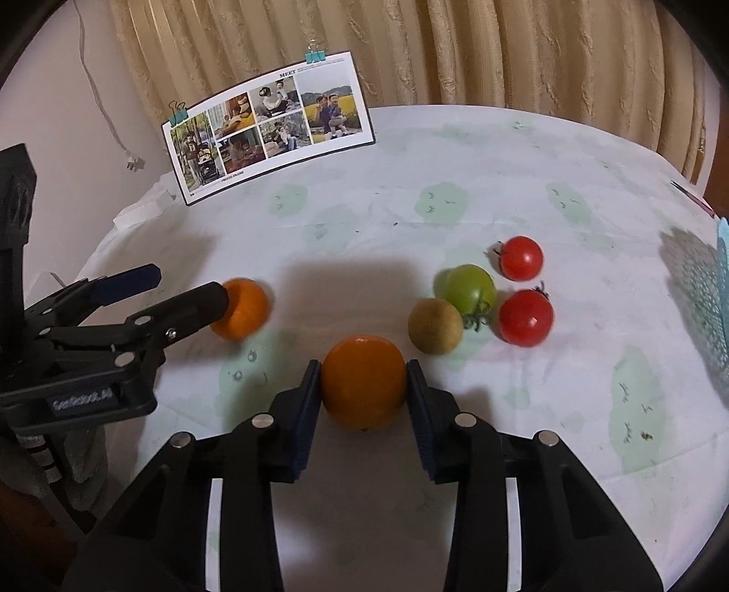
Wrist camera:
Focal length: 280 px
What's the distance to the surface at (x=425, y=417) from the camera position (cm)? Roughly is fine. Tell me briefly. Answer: 8 cm.
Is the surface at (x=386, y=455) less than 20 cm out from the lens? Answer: Yes.
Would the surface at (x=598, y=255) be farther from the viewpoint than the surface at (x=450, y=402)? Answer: Yes.
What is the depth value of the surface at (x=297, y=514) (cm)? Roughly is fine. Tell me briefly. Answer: That's 9 cm.
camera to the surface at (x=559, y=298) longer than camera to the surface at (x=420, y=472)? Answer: Yes.
